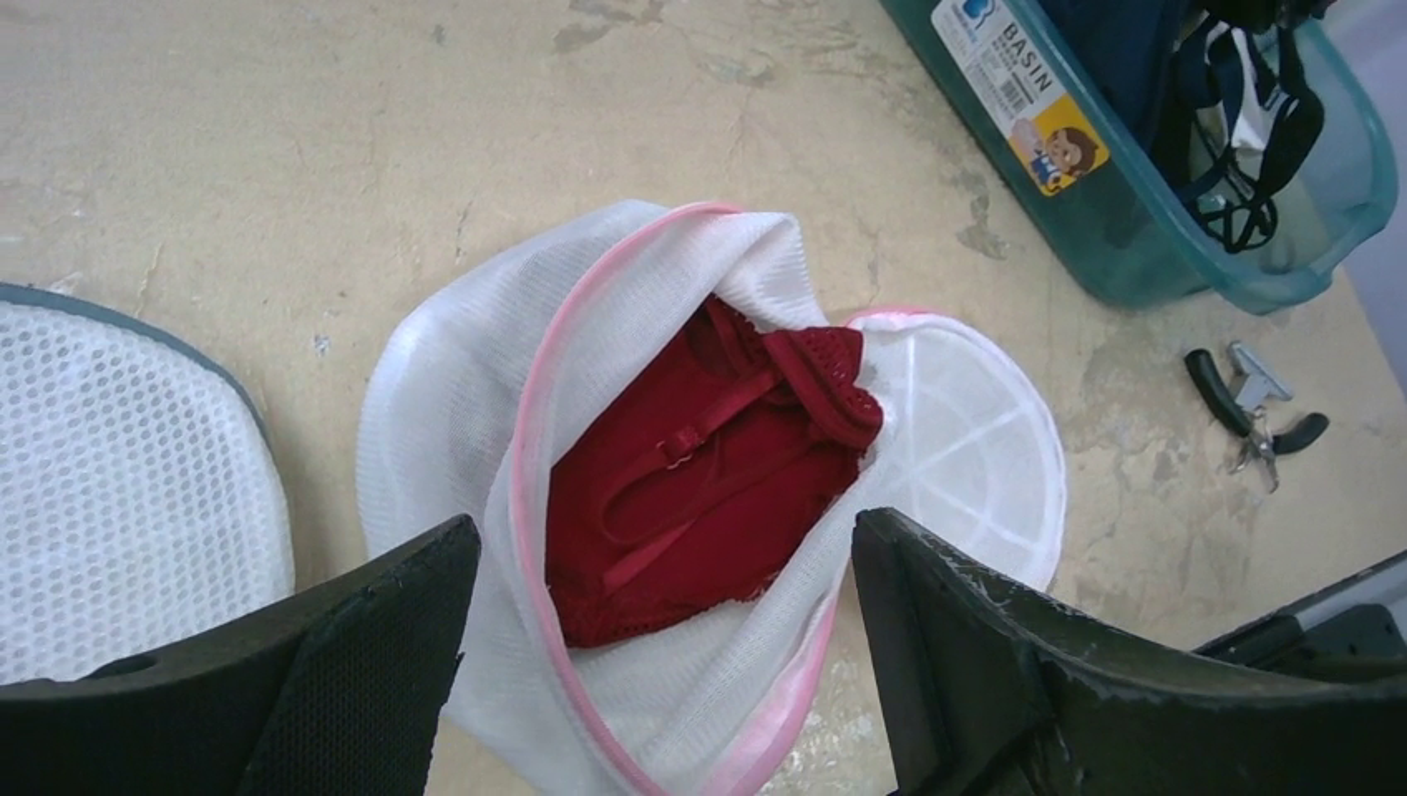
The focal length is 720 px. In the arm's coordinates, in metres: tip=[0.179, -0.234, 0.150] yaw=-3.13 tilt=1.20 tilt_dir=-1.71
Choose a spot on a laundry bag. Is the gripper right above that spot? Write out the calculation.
Laundry bag: at (666, 712)
Going straight down, the gripper lands at: (583, 574)
Error right in the image ≈ 0.021 m
Error up in the image ≈ -0.040 m
Image right, in the arm's axes = (cos(yaw), sin(yaw)) = (cos(-3.13), sin(-3.13)) = (-1.000, -0.012)
Image up, in the arm's axes = (-sin(yaw), cos(yaw)) = (0.012, -1.000)
Move = error right × image right + error up × image up = 0.021 × (-1.000, -0.012) + (-0.040) × (0.012, -1.000) = (-0.021, 0.040) m
New position = tip + move = (0.179, -0.234) + (-0.021, 0.040) = (0.158, -0.194) m
Distance to move = √((-0.021)² + 0.040²) = 0.045 m
Lined up (within 0.02 m)? 0.045 ≥ 0.02, so no
